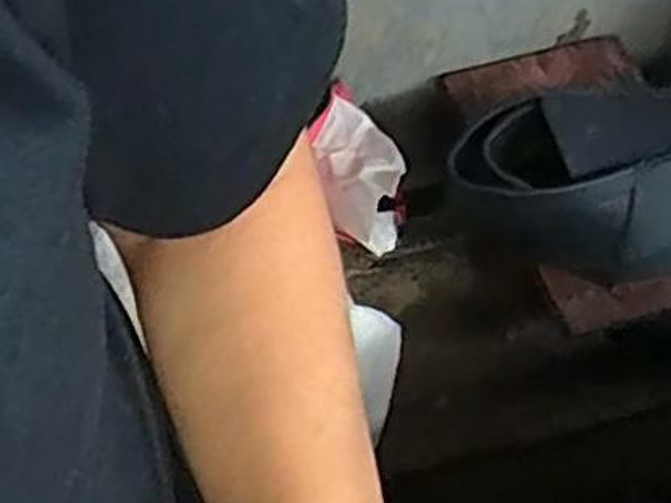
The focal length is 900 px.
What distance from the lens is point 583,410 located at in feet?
2.611

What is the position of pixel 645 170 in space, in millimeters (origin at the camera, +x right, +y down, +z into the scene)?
(237, -61, 710)

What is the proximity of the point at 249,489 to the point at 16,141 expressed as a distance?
0.169m

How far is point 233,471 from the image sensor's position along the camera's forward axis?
300 mm

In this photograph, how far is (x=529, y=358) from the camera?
82.1 centimetres

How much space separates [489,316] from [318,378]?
1.816ft

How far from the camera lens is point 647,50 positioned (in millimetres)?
918

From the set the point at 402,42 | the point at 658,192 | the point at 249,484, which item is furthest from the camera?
the point at 402,42

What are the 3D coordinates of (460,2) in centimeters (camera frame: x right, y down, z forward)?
(10.7, -21.4, 80.4)

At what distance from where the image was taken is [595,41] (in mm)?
876

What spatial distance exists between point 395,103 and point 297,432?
0.616 metres

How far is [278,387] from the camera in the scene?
296mm

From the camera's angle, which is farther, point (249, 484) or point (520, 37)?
point (520, 37)

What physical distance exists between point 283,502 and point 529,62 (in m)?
0.666

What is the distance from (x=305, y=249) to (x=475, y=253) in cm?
54.7

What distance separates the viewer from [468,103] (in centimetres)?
86.5

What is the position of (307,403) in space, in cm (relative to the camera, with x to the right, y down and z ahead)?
(-0.9, 5.1, 29.9)

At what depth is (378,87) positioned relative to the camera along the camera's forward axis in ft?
2.829

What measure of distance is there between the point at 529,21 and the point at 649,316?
0.289 m

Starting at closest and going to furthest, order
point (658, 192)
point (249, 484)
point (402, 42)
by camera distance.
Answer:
point (249, 484), point (658, 192), point (402, 42)

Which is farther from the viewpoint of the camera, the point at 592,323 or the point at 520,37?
the point at 520,37

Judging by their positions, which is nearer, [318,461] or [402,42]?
[318,461]

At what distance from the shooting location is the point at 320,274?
31.7 centimetres
